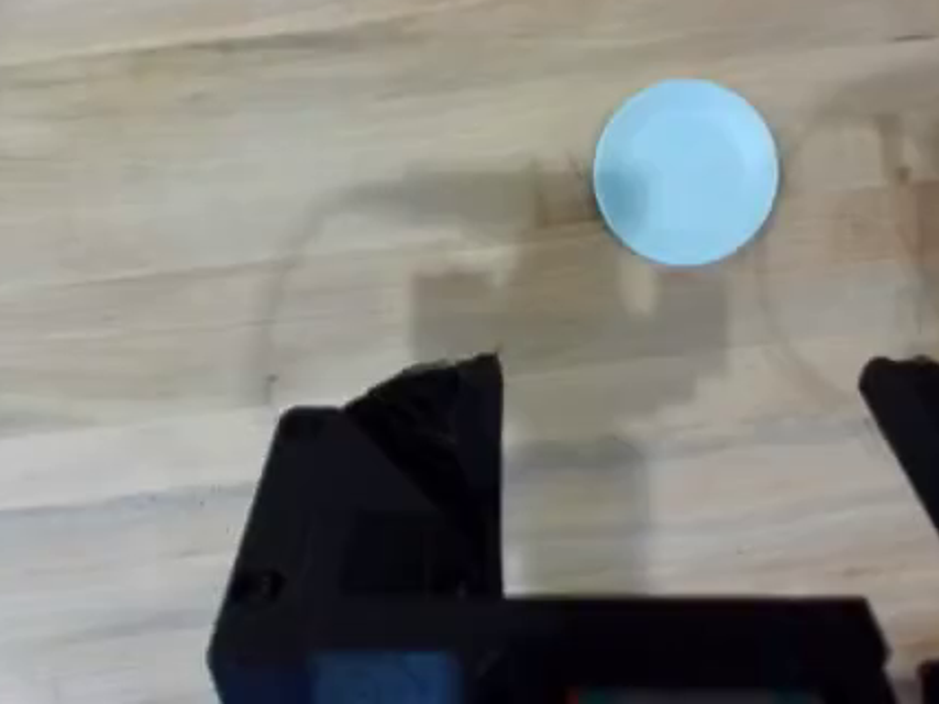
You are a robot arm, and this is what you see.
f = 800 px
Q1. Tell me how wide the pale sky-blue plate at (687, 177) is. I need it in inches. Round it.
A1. 4in.

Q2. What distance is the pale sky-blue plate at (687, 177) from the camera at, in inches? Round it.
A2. 20in.

